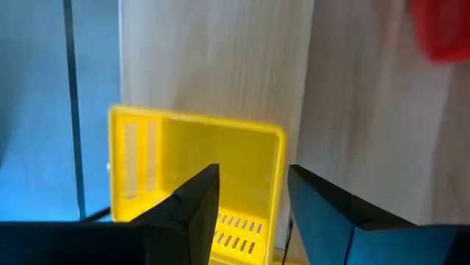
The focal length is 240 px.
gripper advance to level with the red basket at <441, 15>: 12 cm.
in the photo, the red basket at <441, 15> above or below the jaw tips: Above.
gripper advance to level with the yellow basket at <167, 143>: 14 cm.
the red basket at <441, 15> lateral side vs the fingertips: Right.
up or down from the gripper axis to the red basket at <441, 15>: Up.
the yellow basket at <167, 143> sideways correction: 9 cm to the left.
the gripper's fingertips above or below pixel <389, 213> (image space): Above.
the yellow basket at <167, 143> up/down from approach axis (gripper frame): 4 cm down.
